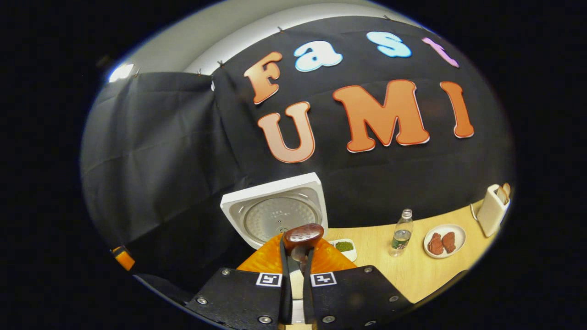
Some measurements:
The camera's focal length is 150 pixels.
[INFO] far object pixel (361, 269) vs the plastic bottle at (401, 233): the plastic bottle at (401, 233)
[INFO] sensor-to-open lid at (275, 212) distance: 12.5 inches
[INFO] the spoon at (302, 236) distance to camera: 4.2 inches
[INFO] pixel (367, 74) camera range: 17.3 inches
